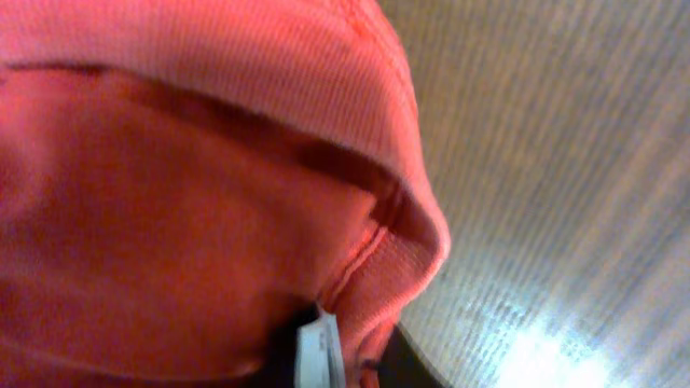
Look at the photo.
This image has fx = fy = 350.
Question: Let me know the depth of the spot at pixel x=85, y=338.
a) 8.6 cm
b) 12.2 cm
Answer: a)

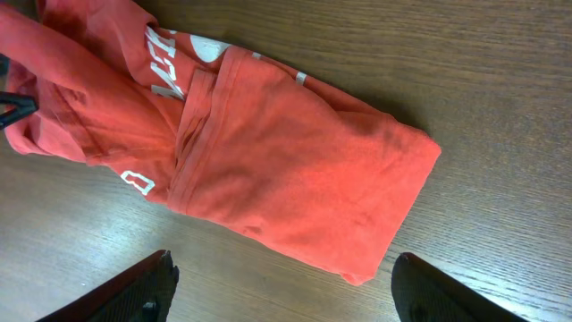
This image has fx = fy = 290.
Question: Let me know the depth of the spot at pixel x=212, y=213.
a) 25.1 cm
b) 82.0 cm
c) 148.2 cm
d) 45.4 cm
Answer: a)

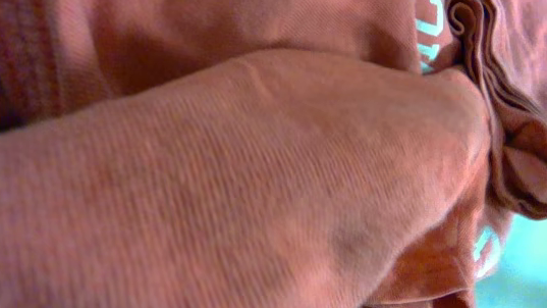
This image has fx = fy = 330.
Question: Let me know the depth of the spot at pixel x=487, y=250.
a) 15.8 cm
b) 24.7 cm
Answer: a)

